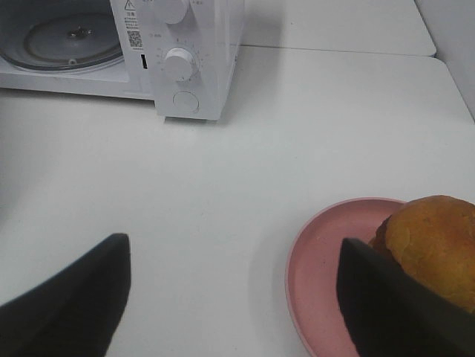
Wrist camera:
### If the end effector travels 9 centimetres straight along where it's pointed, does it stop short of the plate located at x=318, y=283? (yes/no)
yes

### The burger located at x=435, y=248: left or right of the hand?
right

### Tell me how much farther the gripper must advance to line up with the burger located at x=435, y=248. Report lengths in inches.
4.8

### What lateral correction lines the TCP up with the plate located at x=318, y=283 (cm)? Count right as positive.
7.6

